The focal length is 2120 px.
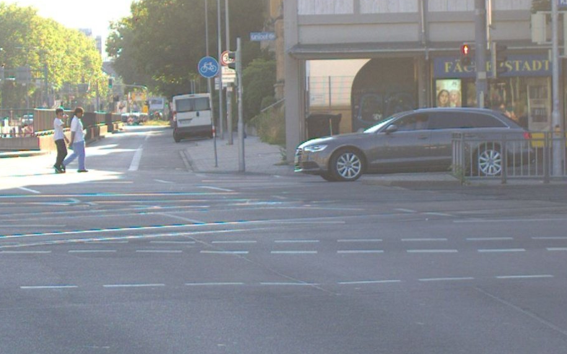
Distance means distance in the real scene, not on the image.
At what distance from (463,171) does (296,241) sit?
1808cm

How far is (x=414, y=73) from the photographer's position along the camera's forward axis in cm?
6272

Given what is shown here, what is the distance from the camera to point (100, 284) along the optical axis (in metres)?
18.1

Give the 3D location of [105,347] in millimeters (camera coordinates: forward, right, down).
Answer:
(13311, -1119, 1066)

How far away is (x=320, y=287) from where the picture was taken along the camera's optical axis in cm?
1798

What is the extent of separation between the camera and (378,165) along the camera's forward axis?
42.8 meters

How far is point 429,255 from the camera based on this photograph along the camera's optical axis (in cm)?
2155

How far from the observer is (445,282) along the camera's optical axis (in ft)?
60.6

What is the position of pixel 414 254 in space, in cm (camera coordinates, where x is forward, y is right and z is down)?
(2160, 133, 78)

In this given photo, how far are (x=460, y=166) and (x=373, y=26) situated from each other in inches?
623

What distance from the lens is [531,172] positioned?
129 ft

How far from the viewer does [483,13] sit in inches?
2289

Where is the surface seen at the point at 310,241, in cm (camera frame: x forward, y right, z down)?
(2336, 30, 71)

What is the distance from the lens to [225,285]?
18.0m

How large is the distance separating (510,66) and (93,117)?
1111cm
